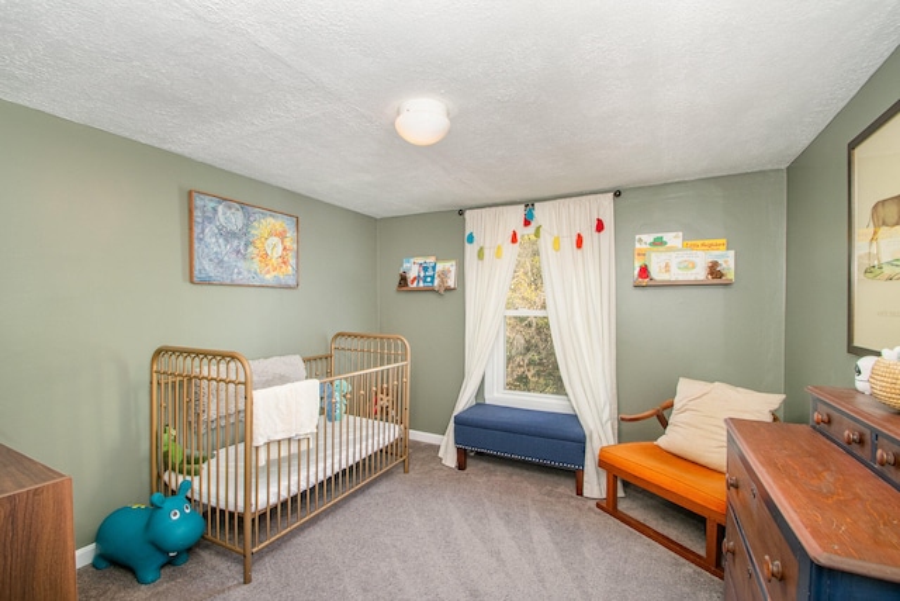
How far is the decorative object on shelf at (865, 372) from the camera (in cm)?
125.8
